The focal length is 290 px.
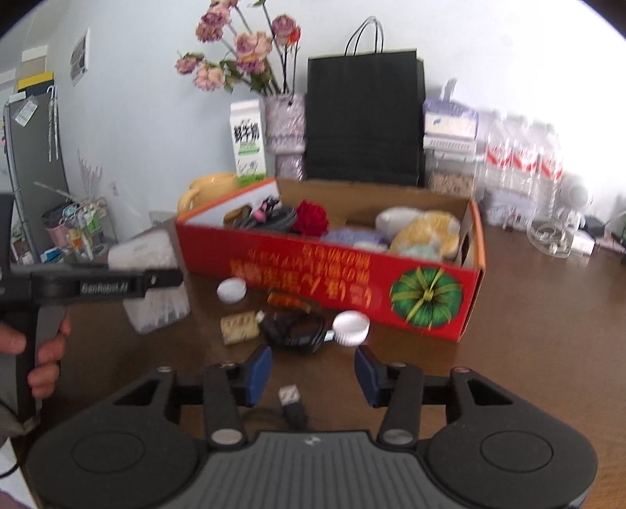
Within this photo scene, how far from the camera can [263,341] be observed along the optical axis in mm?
237

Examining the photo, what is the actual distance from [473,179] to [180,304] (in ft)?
1.721

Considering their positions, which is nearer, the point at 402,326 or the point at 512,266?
the point at 402,326

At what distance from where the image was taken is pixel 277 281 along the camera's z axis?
11.02 inches

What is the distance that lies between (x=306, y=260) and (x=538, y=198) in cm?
54.7

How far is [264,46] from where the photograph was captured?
44.7 centimetres

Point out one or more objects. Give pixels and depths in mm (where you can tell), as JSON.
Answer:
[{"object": "black cable", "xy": [297, 331]}, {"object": "white cap", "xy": [350, 323], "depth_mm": 240}, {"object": "tan packet", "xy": [240, 333], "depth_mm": 233}, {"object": "black USB plug", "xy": [291, 403], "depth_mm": 175}, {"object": "candy wrapper", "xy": [287, 302], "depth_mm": 268}]

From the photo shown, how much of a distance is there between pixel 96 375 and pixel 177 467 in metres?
0.236

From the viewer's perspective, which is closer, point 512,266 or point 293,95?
point 512,266

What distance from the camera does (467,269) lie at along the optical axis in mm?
189

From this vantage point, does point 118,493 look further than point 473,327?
No

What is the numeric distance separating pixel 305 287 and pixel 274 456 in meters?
0.219

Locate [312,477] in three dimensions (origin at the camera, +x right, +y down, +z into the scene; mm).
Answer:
(0, 35, 44)

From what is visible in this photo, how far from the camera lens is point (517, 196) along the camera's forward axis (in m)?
0.425

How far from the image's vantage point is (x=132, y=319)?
0.236 m

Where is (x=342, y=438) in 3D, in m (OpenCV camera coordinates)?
(0.006, 0.033, 0.055)

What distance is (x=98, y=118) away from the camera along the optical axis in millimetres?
1146

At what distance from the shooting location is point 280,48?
1.527 feet
